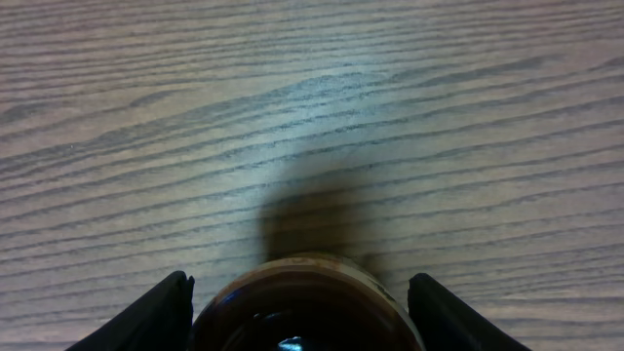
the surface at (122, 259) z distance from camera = 17 cm.
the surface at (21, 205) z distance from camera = 17 cm.
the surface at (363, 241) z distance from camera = 16 cm.
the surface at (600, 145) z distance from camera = 15 cm.
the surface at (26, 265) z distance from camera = 17 cm.
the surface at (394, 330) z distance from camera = 7 cm.
